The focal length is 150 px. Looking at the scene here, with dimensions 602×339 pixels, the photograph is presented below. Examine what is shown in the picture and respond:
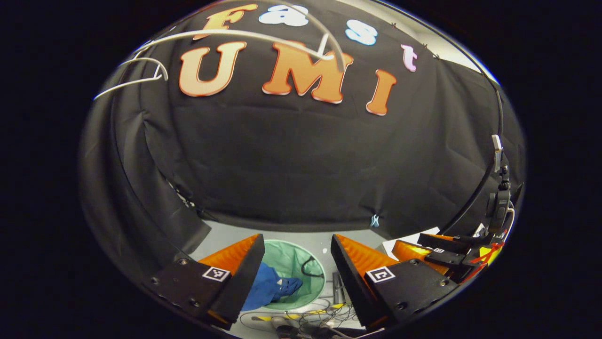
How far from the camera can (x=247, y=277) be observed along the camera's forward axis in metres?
0.091

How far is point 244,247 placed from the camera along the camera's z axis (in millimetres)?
125

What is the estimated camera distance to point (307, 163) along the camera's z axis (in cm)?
72.8

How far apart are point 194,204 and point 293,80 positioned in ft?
3.377

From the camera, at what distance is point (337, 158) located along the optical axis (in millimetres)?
718

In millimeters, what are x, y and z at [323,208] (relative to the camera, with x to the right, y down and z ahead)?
(151, 267, 956)

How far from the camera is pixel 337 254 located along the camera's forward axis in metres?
0.132

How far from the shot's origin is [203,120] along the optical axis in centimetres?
51.8

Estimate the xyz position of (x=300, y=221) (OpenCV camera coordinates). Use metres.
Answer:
(-0.001, 0.405, 1.031)

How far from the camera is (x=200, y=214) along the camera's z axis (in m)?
0.862

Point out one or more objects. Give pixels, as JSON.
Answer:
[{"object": "green hamper", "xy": [294, 256]}, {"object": "blue clothes", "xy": [269, 289]}]

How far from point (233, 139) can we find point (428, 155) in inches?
38.05

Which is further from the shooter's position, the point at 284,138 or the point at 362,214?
the point at 362,214

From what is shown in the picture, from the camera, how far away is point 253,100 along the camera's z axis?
50.7 centimetres

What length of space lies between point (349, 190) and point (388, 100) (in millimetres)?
609

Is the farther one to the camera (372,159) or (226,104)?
(372,159)

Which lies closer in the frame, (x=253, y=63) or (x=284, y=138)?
(x=253, y=63)

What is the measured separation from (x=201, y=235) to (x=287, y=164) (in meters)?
0.786
